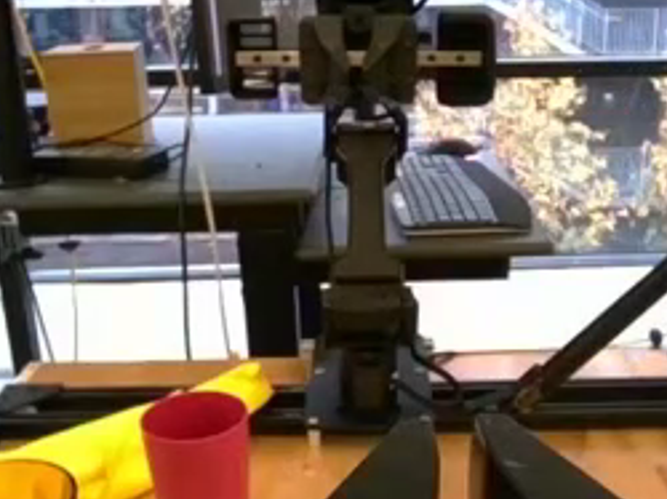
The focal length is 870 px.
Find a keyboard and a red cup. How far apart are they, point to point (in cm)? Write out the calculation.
Keyboard: at (454, 201), depth ≈ 134.9 cm
Red cup: at (198, 420), depth ≈ 64.6 cm
Offset in the image plane ≈ 35.6 cm
Depth offset = 134.9 - 64.6 = 70.3 cm
Distance = √(offset in the image plane² + depth offset²) = √(35.6² + 70.3²) = 78.8 cm
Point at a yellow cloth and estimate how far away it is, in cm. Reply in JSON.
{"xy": [97, 446], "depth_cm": 76.2}
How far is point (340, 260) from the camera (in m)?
0.792
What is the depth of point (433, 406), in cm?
85.8
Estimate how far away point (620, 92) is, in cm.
342.7
